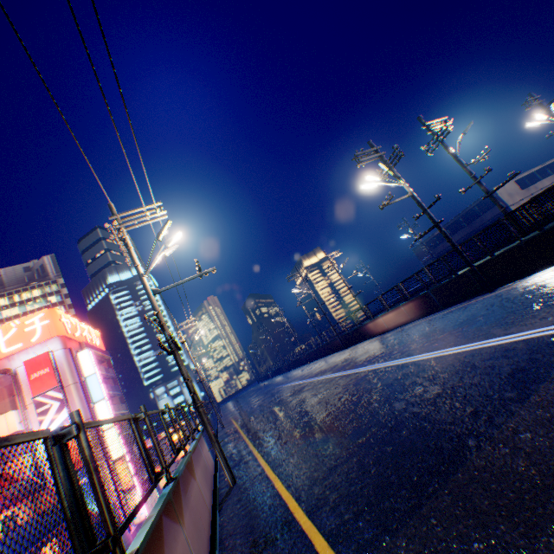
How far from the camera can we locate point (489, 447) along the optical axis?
3342mm

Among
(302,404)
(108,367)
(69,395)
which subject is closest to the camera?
(302,404)

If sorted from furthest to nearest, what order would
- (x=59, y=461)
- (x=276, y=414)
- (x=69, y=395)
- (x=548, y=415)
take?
(x=69, y=395) → (x=276, y=414) → (x=548, y=415) → (x=59, y=461)

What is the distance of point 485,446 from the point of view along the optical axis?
3.41 meters

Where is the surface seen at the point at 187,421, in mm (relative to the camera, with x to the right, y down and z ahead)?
(-2939, 4756, 9086)

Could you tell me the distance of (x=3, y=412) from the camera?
30297 mm

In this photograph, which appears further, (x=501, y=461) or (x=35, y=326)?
(x=35, y=326)

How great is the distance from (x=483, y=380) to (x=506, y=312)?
4536 millimetres

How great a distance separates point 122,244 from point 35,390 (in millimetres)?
33876

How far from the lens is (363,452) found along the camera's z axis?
504 centimetres

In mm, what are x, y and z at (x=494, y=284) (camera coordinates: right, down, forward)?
(10236, 346, 13023)

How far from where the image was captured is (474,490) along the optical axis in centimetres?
288

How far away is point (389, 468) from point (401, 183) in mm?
13818

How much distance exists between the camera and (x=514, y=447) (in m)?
3.12

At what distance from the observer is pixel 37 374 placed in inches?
1240

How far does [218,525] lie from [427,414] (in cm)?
463

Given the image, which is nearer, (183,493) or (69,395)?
(183,493)

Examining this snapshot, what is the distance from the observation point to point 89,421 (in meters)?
3.14

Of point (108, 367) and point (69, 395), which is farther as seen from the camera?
point (108, 367)

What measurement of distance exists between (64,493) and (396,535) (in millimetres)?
3174

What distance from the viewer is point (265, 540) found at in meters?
4.13

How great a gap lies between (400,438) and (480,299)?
34.7 ft

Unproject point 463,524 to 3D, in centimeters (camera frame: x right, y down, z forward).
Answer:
(174, 231, 259)
